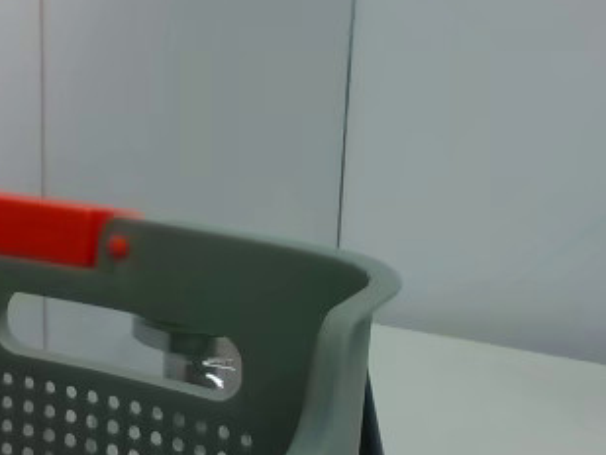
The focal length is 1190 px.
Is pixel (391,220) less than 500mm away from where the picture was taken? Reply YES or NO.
NO
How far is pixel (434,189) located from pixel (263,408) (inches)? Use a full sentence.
Pixel (434,189) and pixel (263,408) are 22.9in apart.
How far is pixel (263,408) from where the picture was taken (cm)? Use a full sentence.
The camera sees pixel (263,408) at a depth of 42.8cm.
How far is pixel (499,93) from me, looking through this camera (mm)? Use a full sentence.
The distance between the lens and pixel (499,93) is 956mm.
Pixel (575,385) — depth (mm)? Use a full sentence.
From where the picture was taken, pixel (575,385) is about 870mm away.
